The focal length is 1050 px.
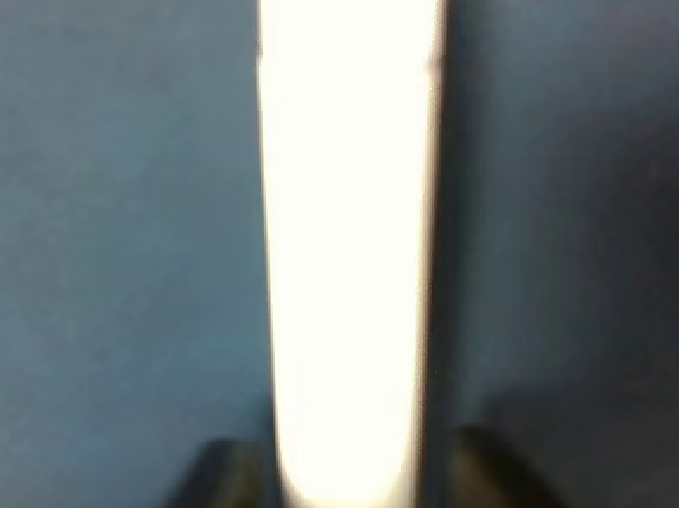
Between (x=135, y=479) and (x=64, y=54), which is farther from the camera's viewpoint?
(x=135, y=479)

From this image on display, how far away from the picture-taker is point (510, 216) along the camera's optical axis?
0.131m

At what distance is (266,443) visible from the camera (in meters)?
0.145

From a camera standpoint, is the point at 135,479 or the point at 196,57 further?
the point at 135,479

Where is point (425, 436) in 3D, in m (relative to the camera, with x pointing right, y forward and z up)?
(0.012, 0.143, -0.025)

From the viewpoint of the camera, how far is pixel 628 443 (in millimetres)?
144

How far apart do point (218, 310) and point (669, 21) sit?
65mm

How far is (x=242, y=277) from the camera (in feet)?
0.443

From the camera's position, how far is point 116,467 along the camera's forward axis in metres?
0.147

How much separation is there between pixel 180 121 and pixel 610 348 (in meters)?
0.062

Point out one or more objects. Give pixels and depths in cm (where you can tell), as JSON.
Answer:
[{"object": "pen", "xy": [349, 180]}, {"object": "notebook", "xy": [12, 215], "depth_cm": 13.1}]

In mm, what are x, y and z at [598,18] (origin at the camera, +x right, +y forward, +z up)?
(30, 122, 27)

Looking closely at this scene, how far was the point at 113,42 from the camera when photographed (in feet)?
0.403

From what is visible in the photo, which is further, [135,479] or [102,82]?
[135,479]

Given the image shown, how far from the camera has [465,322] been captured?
0.450ft

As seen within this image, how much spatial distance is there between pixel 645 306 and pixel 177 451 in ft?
0.215

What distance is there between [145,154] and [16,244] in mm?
21

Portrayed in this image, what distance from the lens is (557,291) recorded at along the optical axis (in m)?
0.135
